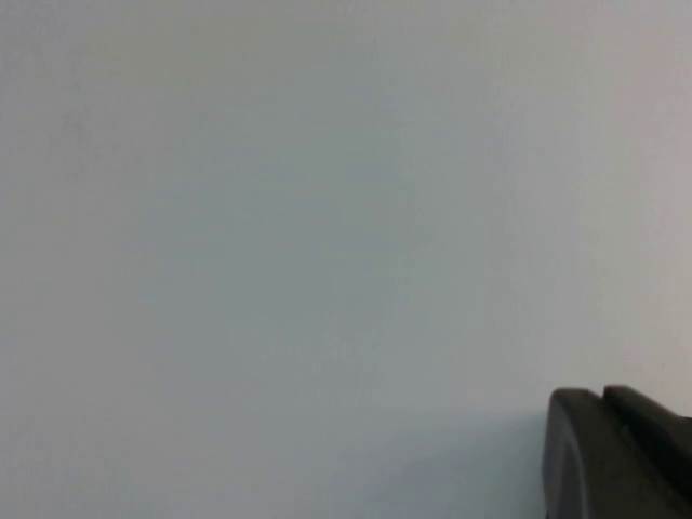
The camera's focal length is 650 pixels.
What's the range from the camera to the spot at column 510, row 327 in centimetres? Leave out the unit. 13.5
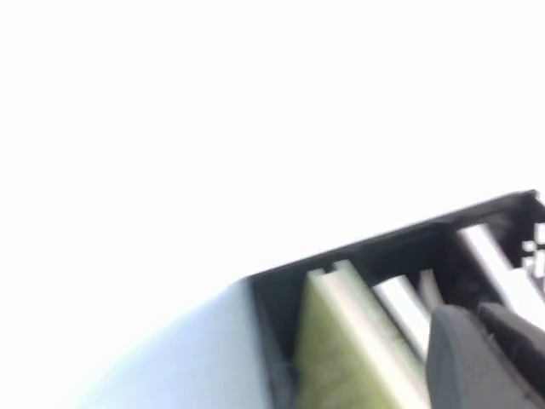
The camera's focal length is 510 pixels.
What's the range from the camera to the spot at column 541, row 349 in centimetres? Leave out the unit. 8.8
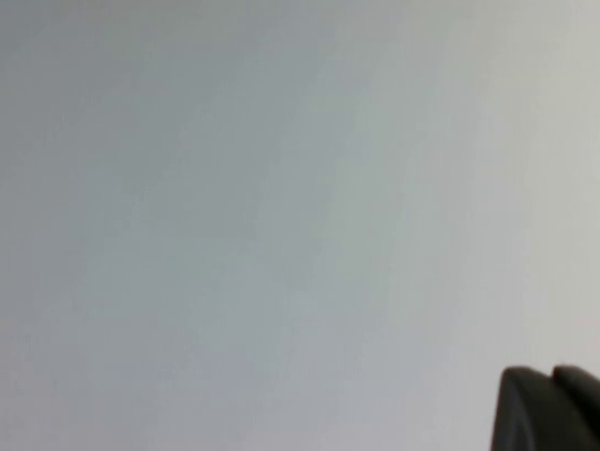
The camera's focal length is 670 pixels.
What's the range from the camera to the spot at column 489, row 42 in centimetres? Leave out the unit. 47.3
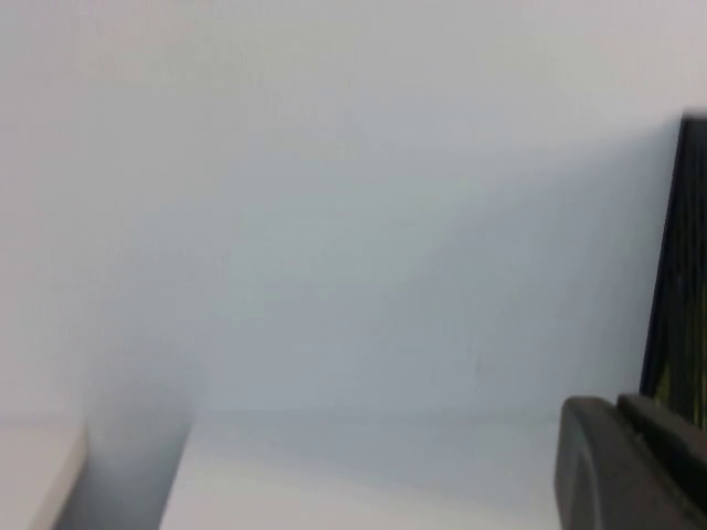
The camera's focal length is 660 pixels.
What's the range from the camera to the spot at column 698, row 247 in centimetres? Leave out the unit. 55.1
